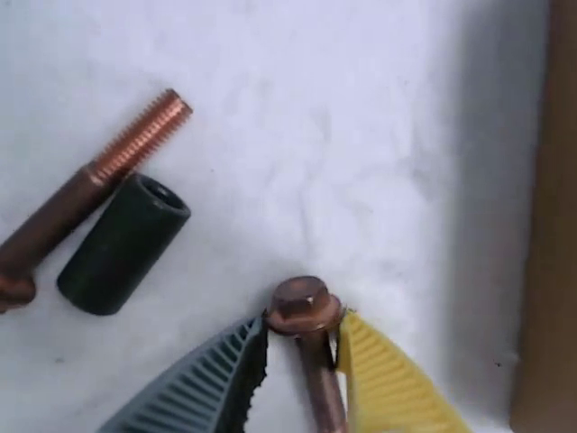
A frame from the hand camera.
What's the depth to the copper bolt at (307,309)? The z-distance from the camera to the copper bolt at (307,309) is 0.115 m.
Looking at this photo, what's the depth of the table at (361,108)? Seen from the camera, the table at (361,108) lies at a depth of 0.123 m.
Work out how far the surface at (471,161) is from the camera's viewpoint. The photo places the surface at (471,161) at a depth of 0.130 m.
